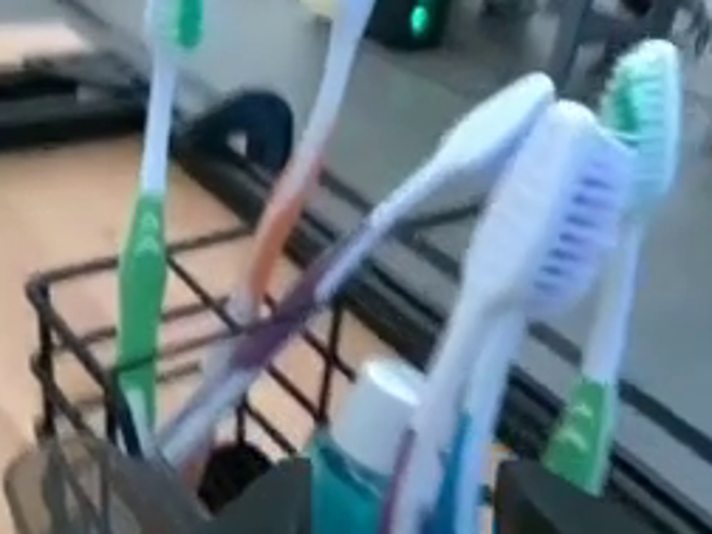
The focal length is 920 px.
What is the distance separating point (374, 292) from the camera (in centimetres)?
40.5

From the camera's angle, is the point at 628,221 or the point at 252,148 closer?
the point at 628,221

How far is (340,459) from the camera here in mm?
214

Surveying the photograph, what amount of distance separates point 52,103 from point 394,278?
22.8 centimetres

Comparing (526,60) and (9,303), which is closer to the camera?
(9,303)

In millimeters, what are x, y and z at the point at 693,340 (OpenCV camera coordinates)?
(759, 168, 2073)

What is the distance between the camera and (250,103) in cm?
50.7

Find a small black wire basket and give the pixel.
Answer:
(74, 380)

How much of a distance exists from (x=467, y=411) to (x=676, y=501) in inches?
7.30

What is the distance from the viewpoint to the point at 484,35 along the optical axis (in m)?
3.71

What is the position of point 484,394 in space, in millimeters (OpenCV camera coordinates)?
(23, 23, 162)

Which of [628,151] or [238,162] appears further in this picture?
[238,162]

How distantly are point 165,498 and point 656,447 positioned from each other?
167.0 cm

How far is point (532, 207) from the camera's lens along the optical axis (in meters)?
0.16

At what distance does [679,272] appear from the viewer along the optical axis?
2.34m

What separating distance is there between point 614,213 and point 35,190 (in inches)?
14.40

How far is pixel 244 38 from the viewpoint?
321.4cm

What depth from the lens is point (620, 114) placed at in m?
0.17
